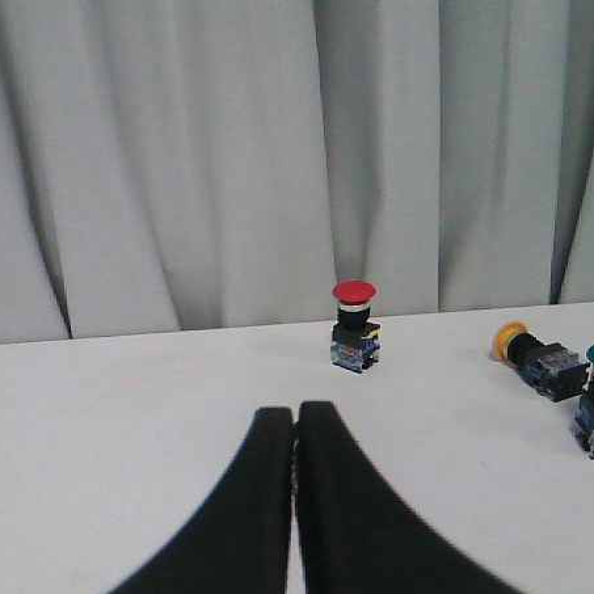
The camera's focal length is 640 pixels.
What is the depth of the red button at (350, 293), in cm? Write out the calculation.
Actual size ~ 3.7 cm
Edges: (333, 293), (375, 293)
Apparent size = 375 - 333 = 42 px
Distance = focal length * actual size / apparent size = 640 * 3.7 / 42 = 56.4 cm
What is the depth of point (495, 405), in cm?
51.7
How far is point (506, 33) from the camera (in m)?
0.565
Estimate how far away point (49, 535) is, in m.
0.413
